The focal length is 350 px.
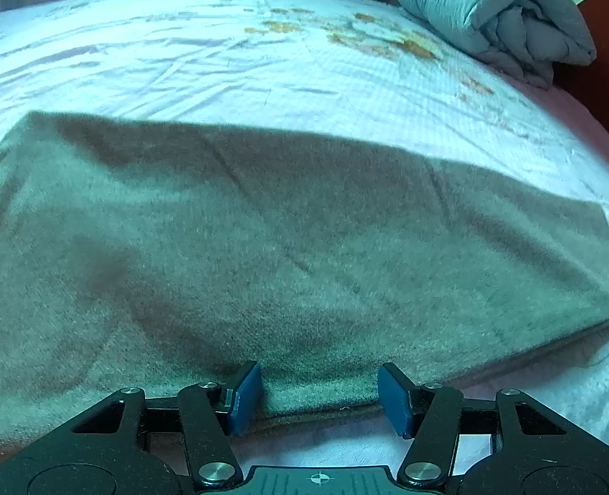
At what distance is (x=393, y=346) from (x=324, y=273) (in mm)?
53

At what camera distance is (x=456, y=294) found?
19.9 centimetres

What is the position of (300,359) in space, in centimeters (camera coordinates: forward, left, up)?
(15.6, 0.2, -5.2)

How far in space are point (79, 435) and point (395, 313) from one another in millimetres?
159

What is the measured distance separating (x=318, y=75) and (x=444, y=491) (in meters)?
0.423

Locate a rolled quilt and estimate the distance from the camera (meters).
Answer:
[499,18], 0.640 meters

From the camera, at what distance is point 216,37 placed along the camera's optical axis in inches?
16.90

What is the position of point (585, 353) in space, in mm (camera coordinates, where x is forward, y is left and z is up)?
(202, -221, -77)

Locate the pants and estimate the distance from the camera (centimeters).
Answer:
[250, 252], 18.6 centimeters

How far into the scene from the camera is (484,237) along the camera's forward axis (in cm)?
22.7

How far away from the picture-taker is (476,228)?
0.229m

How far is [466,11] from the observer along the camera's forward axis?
2.123 feet

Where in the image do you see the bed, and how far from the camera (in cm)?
(180, 55), 37.0 cm

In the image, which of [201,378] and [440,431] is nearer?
[440,431]

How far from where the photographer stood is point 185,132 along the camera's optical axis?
0.716 ft

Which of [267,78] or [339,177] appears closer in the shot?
[339,177]

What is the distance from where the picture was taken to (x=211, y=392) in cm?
9.7

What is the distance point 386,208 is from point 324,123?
13.6cm

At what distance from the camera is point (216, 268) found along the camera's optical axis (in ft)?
0.573

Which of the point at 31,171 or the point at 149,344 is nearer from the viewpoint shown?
the point at 149,344
